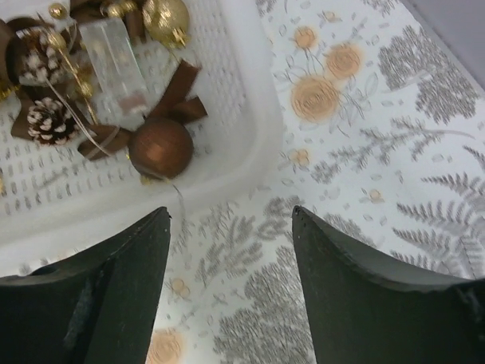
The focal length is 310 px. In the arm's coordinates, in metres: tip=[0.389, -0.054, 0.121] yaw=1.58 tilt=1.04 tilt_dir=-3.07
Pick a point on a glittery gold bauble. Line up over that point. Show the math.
Glittery gold bauble: at (167, 17)
Spot straight below the gripper: (245, 221)
Error right in the image ≈ -0.058 m
Error up in the image ≈ 0.160 m
Image right, in the arm's axes = (cos(yaw), sin(yaw)) = (cos(1.58), sin(1.58)) = (-0.009, 1.000)
Image up, in the arm's axes = (-sin(yaw), cos(yaw)) = (-1.000, -0.009)
Move = error right × image right + error up × image up = -0.058 × (-0.009, 1.000) + 0.160 × (-1.000, -0.009) = (-0.159, -0.059) m
Goal = tip + move = (0.389, -0.054) + (-0.159, -0.059) = (0.230, -0.113) m
Distance to move = √((-0.159)² + (-0.059)²) = 0.170 m
Lined up before moving (within 0.02 m)? 0.170 ≥ 0.02, so no
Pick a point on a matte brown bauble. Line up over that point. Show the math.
Matte brown bauble: at (159, 148)
Spot straight below the gripper: (245, 221)
Error right in the image ≈ -0.056 m
Error up in the image ≈ 0.050 m
Image right, in the arm's axes = (cos(yaw), sin(yaw)) = (cos(1.58), sin(1.58)) = (-0.009, 1.000)
Image up, in the arm's axes = (-sin(yaw), cos(yaw)) = (-1.000, -0.009)
Move = error right × image right + error up × image up = -0.056 × (-0.009, 1.000) + 0.050 × (-1.000, -0.009) = (-0.049, -0.056) m
Goal = tip + move = (0.389, -0.054) + (-0.049, -0.056) = (0.340, -0.110) m
Distance to move = √((-0.049)² + (-0.056)²) = 0.074 m
Lined up before moving (within 0.02 m)? 0.074 ≥ 0.02, so no
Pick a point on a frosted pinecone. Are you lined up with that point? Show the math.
Frosted pinecone: at (49, 120)
Spot straight below the gripper: (245, 221)
Error right in the image ≈ -0.145 m
Error up in the image ≈ 0.075 m
Image right, in the arm's axes = (cos(yaw), sin(yaw)) = (cos(1.58), sin(1.58)) = (-0.009, 1.000)
Image up, in the arm's axes = (-sin(yaw), cos(yaw)) = (-1.000, -0.009)
Move = error right × image right + error up × image up = -0.145 × (-0.009, 1.000) + 0.075 × (-1.000, -0.009) = (-0.074, -0.146) m
Goal = tip + move = (0.389, -0.054) + (-0.074, -0.146) = (0.315, -0.200) m
Distance to move = √((-0.074)² + (-0.146)²) = 0.164 m
Lined up (within 0.02 m)? 0.164 ≥ 0.02, so no
